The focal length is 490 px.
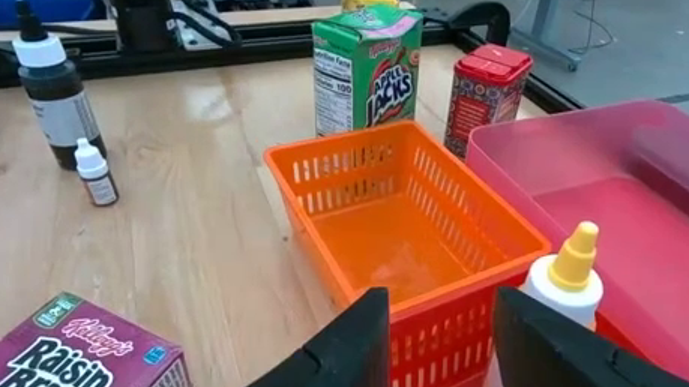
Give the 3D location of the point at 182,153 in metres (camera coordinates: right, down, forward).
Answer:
(-0.133, -0.032, 0.418)

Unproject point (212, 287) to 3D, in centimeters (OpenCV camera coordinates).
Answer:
(-7.9, 5.7, 29.8)

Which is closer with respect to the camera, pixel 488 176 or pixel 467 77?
pixel 488 176

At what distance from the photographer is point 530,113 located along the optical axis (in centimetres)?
48.4

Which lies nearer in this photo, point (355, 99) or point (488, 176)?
point (488, 176)

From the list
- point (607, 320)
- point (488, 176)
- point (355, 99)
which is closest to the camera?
point (607, 320)

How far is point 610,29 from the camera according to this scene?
325.3 centimetres

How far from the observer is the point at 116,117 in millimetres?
465

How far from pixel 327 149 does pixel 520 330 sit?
256 mm

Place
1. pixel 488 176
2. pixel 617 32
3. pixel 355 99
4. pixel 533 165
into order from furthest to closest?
pixel 617 32
pixel 533 165
pixel 355 99
pixel 488 176

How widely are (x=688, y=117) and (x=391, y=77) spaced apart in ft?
0.733

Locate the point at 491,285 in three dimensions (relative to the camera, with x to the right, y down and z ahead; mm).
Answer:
(70, 44, 224)

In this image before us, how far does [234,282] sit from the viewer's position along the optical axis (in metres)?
0.301

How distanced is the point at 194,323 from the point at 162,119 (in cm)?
24.8

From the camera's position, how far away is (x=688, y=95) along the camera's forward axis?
2.427 metres

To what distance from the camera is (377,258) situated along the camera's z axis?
316mm

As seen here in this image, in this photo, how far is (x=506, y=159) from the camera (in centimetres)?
34.1

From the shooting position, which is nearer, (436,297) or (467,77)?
(436,297)

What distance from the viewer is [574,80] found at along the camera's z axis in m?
2.571

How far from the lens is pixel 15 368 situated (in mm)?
204

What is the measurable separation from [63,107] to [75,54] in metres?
0.186

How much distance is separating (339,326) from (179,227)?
0.283 metres

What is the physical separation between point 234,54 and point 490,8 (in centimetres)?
32.9
